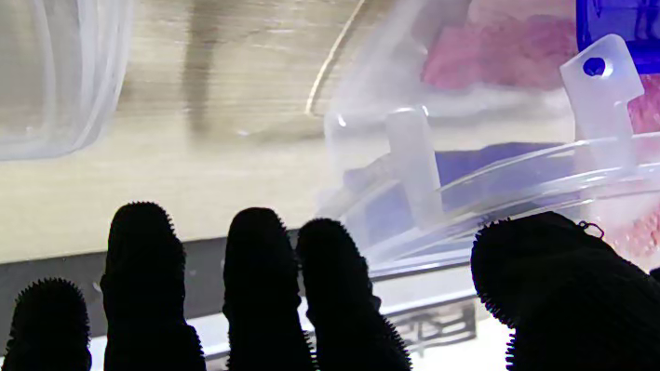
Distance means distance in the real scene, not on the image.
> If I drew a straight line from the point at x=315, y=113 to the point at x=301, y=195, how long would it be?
14.5 centimeters
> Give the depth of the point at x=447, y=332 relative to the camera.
50.0 centimeters
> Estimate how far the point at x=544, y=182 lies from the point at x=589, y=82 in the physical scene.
2.5 centimeters
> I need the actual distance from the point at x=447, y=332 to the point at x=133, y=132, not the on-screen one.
39.4 centimeters
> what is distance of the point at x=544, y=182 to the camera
10.2 centimeters
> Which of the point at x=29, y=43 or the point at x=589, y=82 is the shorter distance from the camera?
the point at x=589, y=82
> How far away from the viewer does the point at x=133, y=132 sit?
19.9 centimeters
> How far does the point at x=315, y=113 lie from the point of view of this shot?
21.6 centimeters
